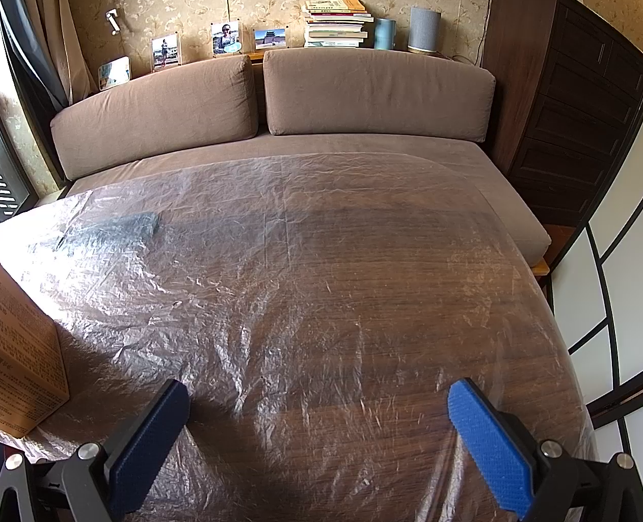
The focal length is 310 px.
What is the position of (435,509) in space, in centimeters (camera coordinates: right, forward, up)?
(3.9, 7.5, -8.2)

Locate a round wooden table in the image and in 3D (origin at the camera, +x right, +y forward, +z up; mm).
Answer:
[338, 312], at (7, 130, -21)

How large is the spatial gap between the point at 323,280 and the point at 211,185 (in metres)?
0.11

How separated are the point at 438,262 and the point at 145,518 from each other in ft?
0.56

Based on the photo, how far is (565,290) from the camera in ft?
2.92

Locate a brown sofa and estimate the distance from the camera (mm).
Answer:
(286, 124), 1116 mm

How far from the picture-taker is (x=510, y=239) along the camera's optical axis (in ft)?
0.53

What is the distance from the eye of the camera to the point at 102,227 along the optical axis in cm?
17.4

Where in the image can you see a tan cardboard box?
(6, 348)

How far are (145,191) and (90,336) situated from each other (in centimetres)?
11.7

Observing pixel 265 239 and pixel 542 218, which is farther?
pixel 542 218

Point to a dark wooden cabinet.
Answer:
(572,108)

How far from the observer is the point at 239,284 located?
14.0cm

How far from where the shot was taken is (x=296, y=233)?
162 mm

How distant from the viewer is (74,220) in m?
0.18

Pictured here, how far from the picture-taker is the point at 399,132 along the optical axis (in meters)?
1.16

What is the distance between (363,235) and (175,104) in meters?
1.16

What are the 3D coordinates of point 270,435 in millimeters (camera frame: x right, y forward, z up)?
(-18, 96, -60)

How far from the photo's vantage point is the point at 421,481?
8.3 centimetres

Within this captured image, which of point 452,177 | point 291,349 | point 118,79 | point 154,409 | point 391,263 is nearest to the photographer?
point 154,409
